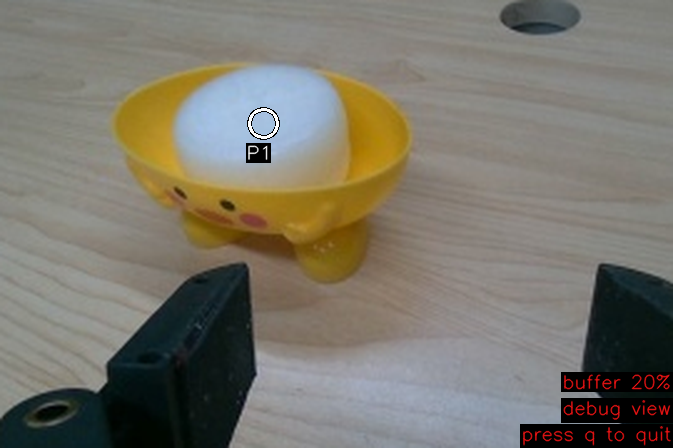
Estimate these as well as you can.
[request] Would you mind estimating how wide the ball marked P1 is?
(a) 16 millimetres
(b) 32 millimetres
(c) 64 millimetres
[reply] (c) 64 millimetres
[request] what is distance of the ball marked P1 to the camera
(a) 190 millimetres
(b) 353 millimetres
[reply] (a) 190 millimetres
